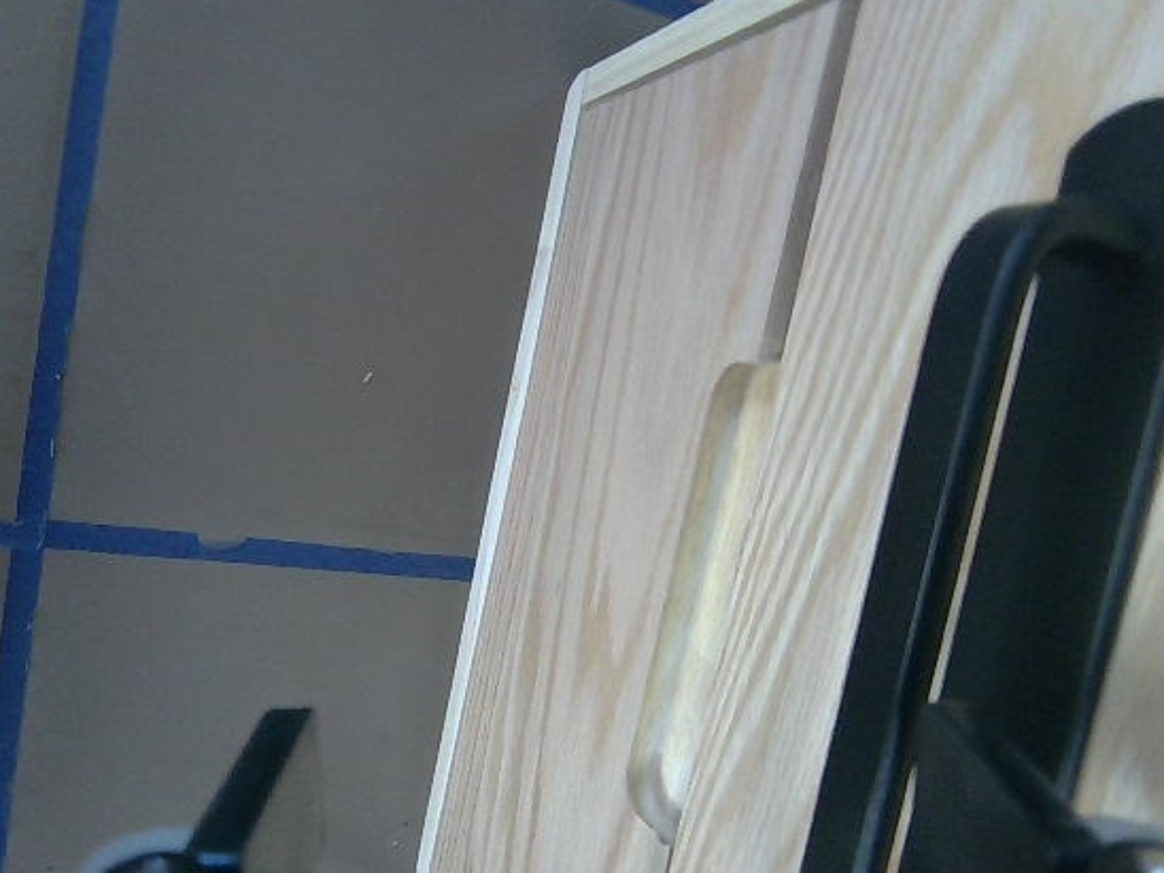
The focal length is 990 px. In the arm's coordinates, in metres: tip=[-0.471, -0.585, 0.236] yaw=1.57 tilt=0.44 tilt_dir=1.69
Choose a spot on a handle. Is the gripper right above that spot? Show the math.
Handle: at (693, 625)
Spot straight below the gripper: (320, 513)
Error right in the image ≈ 0.068 m
Error up in the image ≈ -0.013 m
Image right, in the arm's axes = (cos(yaw), sin(yaw)) = (cos(1.57), sin(1.57)) = (0.001, 1.000)
Image up, in the arm's axes = (-sin(yaw), cos(yaw)) = (-1.000, 0.001)
Move = error right · image right + error up · image up = 0.068 · (0.001, 1.000) + (-0.013) · (-1.000, 0.001) = (0.013, 0.068) m
Goal = tip + move = (-0.471, -0.585) + (0.013, 0.068) = (-0.458, -0.517) m
Distance to move = √(0.013² + 0.068²) = 0.069 m
Lined up (within 0.02 m)? 0.069 ≥ 0.02, so no
